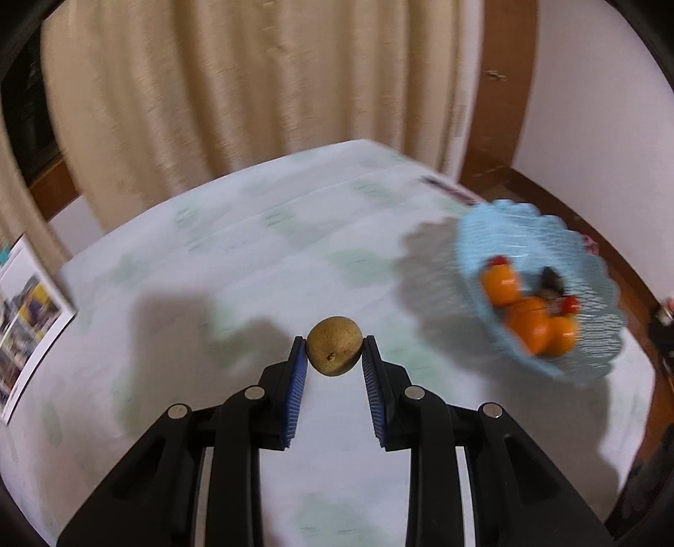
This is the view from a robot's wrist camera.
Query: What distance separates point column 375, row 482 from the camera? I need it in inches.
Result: 5.2 in
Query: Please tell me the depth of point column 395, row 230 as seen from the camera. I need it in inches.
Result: 11.6 in
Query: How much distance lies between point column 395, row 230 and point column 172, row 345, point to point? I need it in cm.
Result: 26.9 cm
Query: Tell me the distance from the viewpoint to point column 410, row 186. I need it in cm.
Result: 36.2 cm
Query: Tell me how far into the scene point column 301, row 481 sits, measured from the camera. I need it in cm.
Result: 13.4 cm
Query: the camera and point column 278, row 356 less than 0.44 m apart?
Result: yes
